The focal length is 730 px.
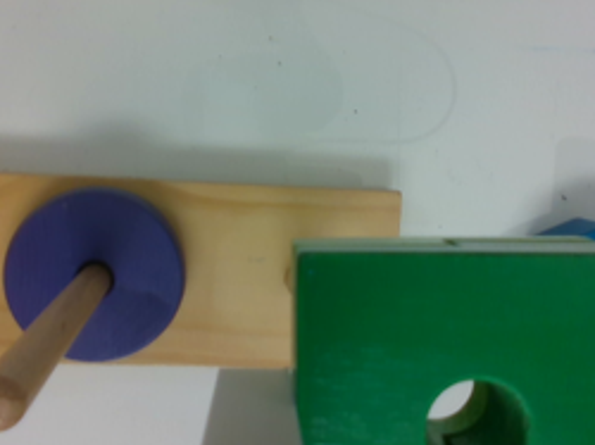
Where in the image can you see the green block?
(560, 329)

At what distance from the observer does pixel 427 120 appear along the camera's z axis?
0.360 meters

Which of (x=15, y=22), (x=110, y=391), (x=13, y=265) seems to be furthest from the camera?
(x=110, y=391)

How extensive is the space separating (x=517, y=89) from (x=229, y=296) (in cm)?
17.4

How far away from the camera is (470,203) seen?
0.367 m

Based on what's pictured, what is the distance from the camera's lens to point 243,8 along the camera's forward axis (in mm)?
345

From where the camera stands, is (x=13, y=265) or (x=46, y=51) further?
(x=46, y=51)

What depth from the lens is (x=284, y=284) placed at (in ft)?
1.120

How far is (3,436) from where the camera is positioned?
35.7 centimetres

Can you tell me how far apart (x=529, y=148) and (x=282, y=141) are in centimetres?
12.4

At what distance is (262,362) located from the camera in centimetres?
34.5

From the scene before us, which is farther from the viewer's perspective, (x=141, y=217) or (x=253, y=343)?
(x=253, y=343)

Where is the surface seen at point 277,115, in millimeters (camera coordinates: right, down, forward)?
(-10, -52, 352)

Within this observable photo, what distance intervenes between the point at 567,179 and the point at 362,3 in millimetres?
135

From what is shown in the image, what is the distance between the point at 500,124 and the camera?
364 millimetres

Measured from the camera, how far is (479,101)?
36.2cm

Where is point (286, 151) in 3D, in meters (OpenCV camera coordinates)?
(-0.005, -0.035, 0.355)

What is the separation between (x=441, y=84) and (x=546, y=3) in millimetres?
64
